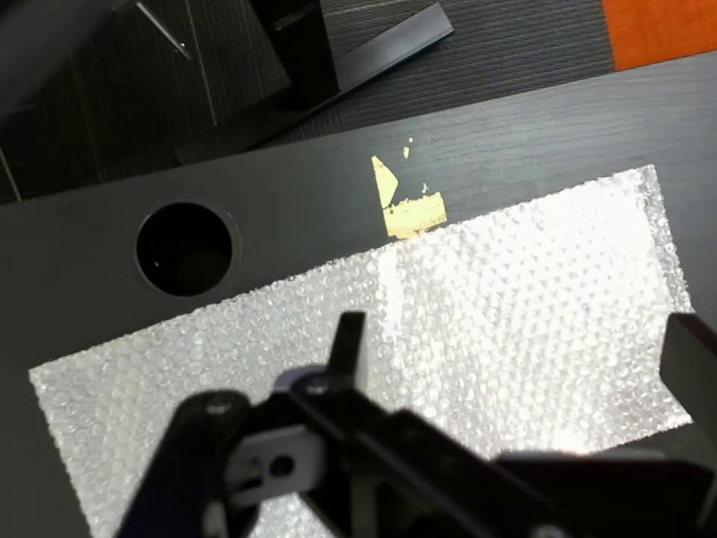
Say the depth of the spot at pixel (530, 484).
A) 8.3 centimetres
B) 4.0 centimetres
A) 8.3 centimetres

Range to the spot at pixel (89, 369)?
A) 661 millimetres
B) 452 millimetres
B) 452 millimetres

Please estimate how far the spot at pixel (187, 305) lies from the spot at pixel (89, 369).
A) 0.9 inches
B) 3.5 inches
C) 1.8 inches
B) 3.5 inches

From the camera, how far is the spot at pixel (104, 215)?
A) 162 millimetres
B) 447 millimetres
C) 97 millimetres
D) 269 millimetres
B) 447 millimetres

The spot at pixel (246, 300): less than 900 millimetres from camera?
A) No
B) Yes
B) Yes

